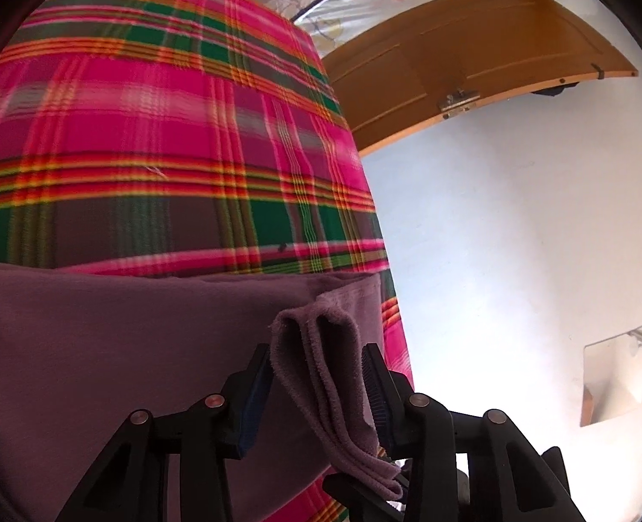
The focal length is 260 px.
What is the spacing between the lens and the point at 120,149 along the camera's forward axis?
4.44 inches

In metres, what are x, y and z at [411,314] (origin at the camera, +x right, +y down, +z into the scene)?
(0.468, 0.270, 1.284)

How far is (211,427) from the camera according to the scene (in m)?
0.062

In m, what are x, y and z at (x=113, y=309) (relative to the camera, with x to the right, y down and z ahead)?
(-0.089, 0.019, 0.087)

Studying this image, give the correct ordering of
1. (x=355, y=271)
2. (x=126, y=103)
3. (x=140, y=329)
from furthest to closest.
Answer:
1. (x=355, y=271)
2. (x=126, y=103)
3. (x=140, y=329)

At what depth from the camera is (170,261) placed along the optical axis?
0.127 metres

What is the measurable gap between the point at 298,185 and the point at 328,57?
5.980 feet

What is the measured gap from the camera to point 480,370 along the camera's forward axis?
102.5 cm

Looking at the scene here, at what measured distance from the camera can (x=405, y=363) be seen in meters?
0.298

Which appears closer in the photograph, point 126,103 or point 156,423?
point 156,423

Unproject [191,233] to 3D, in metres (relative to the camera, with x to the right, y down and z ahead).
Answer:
(-0.076, -0.017, 0.141)

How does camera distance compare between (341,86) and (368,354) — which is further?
(341,86)

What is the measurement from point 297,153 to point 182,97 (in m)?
0.122

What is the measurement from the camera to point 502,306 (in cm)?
97.1

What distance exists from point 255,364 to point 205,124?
17.2cm

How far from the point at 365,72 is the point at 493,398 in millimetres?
1819

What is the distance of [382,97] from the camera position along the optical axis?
105.8cm

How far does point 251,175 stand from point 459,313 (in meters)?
1.200

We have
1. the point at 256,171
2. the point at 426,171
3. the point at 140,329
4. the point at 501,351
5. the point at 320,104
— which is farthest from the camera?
the point at 426,171

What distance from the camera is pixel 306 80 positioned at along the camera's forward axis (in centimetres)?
31.1

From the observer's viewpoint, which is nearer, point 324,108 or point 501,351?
point 324,108

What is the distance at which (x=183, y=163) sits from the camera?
0.479ft

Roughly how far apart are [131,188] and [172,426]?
124mm
